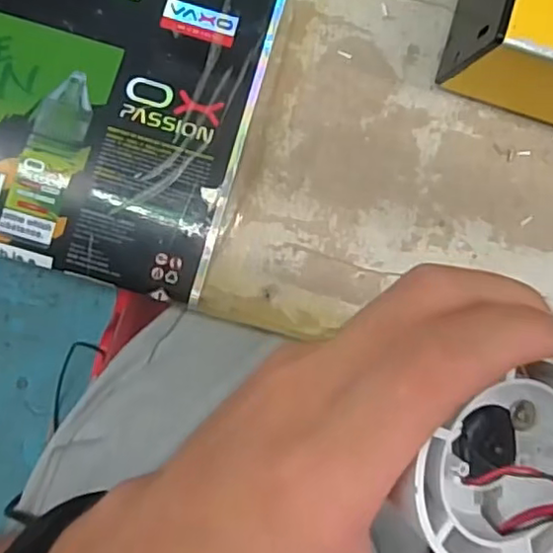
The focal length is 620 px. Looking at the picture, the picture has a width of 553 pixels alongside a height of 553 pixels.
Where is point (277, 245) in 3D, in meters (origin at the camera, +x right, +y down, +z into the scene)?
(0.000, -0.017, 0.305)

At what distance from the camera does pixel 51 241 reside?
292mm

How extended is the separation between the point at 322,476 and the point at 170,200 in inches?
7.18

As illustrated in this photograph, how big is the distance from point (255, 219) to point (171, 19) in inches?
4.34

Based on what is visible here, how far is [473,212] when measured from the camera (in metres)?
0.316

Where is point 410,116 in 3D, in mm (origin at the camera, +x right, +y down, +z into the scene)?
(68, -83, 311)

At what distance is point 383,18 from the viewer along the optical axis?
1.013 feet

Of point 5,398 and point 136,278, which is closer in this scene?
point 136,278

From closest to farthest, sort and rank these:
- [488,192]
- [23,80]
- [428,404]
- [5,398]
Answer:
[428,404] < [23,80] < [488,192] < [5,398]

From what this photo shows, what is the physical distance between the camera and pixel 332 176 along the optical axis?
0.309 meters

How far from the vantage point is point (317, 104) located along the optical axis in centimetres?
30.7

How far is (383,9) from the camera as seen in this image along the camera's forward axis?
308 millimetres

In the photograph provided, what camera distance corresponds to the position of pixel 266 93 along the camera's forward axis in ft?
0.992

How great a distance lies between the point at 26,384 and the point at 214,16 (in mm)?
849

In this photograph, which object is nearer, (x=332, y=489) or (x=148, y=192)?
(x=332, y=489)

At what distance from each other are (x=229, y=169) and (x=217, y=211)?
0.022 m

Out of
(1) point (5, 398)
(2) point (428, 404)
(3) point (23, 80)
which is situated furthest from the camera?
(1) point (5, 398)

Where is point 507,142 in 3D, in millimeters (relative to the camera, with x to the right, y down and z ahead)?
(117, -70, 316)

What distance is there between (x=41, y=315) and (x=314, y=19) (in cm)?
82.9

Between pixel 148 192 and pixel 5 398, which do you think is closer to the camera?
pixel 148 192

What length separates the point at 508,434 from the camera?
16.9 centimetres

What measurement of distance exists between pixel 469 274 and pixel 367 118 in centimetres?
17.0

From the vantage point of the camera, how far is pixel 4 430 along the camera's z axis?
1.005 meters
